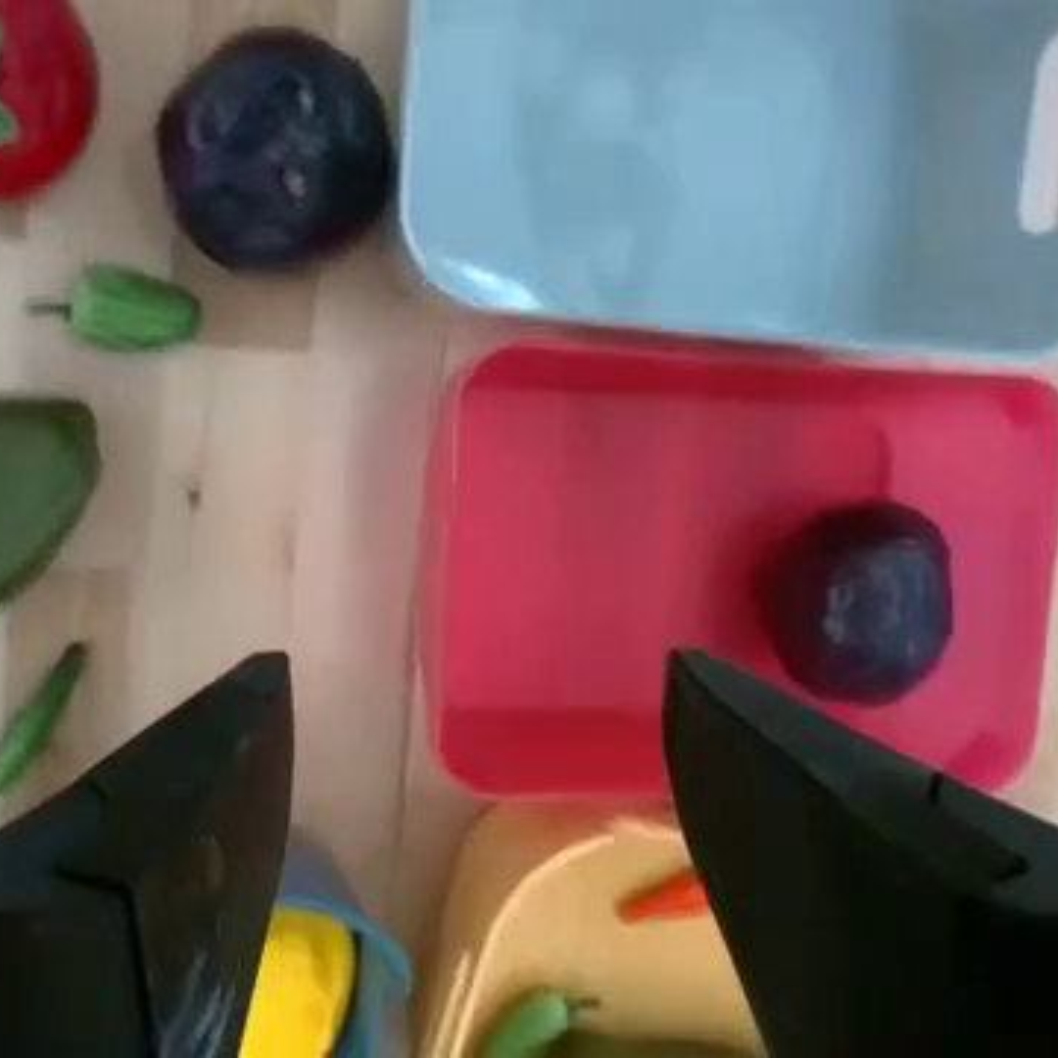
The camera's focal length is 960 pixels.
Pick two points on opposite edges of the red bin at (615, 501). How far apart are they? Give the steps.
Actual span ~ 19.1 cm
Opposite edges: (425, 566), (1051, 591)
Span in the image = sqrt((1051 - 425)**2 + (591 - 566)**2) = 626 px
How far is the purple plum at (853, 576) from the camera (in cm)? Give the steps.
Actual span ~ 6.1 cm
Opposite edges: (853, 506), (853, 700)
Span in the image = 700 - 506 = 194 px
Depth = focal length * actual span / span in the image = 960 * 6.1 / 194 = 30.2 cm
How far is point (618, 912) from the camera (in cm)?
34.1
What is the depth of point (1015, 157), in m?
0.284
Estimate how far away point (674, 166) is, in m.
0.314
